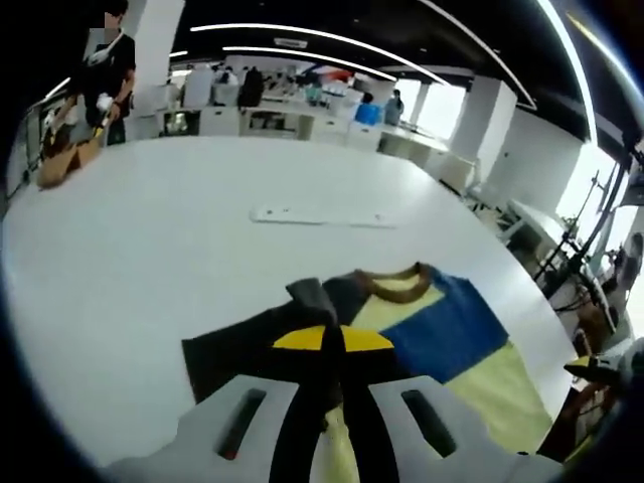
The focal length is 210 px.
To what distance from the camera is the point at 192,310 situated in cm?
20.2

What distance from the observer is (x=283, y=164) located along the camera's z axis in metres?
0.597

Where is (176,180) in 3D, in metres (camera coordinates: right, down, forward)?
(-0.380, -0.141, 0.412)

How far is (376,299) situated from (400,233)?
0.670 ft

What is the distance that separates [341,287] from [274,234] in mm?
145

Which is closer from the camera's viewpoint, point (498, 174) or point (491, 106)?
point (491, 106)

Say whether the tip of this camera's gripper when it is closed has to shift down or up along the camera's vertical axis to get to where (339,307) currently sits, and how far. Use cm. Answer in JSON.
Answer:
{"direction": "down", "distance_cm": 3.4}

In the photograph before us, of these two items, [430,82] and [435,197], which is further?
[430,82]

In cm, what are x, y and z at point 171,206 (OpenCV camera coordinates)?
(-31.6, -6.2, 33.4)

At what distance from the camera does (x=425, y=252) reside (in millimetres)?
402

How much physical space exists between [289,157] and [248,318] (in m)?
0.568

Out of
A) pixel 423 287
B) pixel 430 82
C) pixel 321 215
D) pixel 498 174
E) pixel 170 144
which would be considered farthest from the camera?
pixel 430 82

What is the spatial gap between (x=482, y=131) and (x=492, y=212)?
1.754 meters

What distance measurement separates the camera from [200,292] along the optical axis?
224 mm

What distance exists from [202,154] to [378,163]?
2.185 feet

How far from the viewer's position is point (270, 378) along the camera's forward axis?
67 millimetres

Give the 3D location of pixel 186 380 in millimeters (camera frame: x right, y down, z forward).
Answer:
(-142, 140, 138)

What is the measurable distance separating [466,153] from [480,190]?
96.0 centimetres

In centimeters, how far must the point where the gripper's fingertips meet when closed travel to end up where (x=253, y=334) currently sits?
10.7

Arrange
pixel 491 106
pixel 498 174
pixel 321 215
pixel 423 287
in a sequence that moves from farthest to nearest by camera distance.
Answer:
pixel 498 174, pixel 491 106, pixel 321 215, pixel 423 287

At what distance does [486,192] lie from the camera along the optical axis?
107.93 inches

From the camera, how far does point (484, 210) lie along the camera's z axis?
2398mm

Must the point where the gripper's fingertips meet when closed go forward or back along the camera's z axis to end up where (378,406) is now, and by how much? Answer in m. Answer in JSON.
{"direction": "back", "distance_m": 0.073}

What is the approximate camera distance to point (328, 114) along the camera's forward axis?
2.106 m

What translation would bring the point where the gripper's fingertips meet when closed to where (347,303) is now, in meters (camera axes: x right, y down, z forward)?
(0.023, 0.031, 0.133)

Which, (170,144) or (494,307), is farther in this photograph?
(170,144)

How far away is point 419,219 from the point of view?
51.0cm
